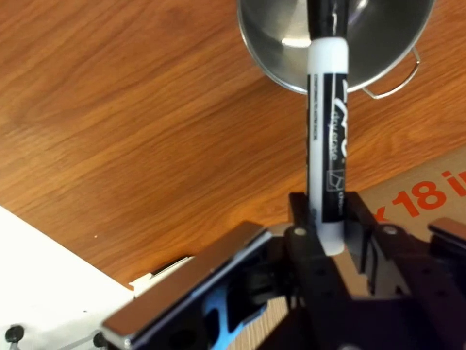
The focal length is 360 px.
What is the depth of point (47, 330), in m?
1.769
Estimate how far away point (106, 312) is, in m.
1.722
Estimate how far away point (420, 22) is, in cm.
18.0
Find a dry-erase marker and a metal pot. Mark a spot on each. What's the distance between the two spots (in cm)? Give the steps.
Dry-erase marker: at (327, 146), depth ≈ 15.1 cm
Metal pot: at (274, 50), depth ≈ 21.9 cm
Offset in the image plane ≈ 6.8 cm
Depth offset = 21.9 - 15.1 = 6.8 cm
Total distance = sqrt(offset in the image plane^2 + depth offset^2) = sqrt(6.8^2 + 6.8^2) = 9.6 cm
